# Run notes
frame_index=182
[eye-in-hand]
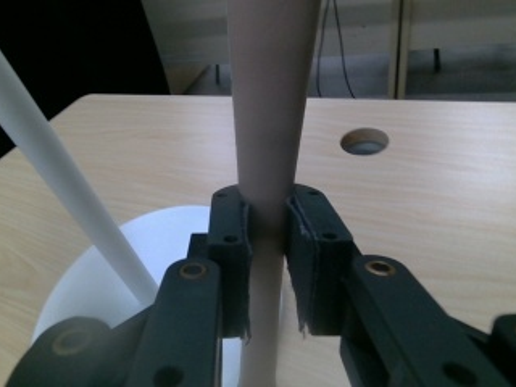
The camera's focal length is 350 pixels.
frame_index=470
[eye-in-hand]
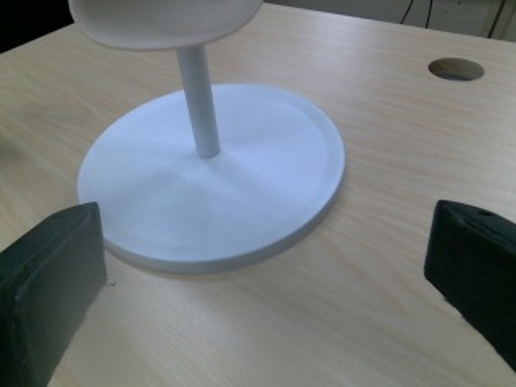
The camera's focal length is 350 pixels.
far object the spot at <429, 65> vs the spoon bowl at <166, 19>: spot at <429, 65>
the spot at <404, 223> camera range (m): 0.232
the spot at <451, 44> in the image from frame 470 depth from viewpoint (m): 0.407
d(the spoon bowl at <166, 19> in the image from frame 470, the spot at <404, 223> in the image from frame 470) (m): 0.184
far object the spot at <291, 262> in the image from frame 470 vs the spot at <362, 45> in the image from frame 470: spot at <362, 45> in the image from frame 470
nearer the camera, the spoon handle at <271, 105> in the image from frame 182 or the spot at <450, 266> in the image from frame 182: spoon handle at <271, 105> in the image from frame 182
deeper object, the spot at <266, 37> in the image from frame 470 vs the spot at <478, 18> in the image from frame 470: spot at <478, 18> in the image from frame 470
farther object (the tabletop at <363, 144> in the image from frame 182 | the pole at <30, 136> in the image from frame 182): tabletop
